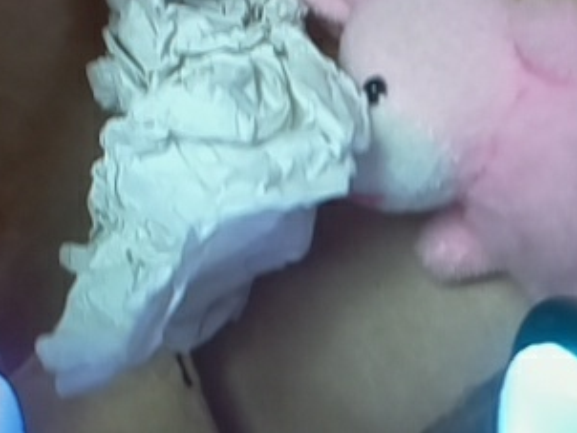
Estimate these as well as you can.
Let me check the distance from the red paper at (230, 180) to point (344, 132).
I'd need a view that shows the red paper, and this one doesn't.

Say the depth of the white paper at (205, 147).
About 8.7 cm from the camera.

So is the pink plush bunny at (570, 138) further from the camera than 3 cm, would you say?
Yes.

